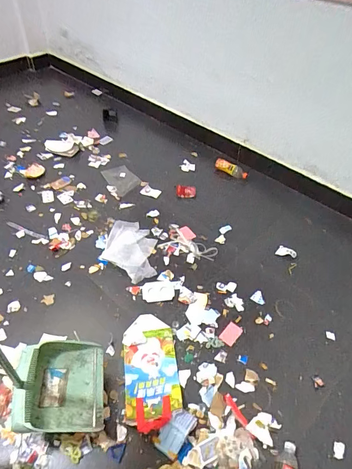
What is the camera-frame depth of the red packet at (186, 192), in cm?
186.0
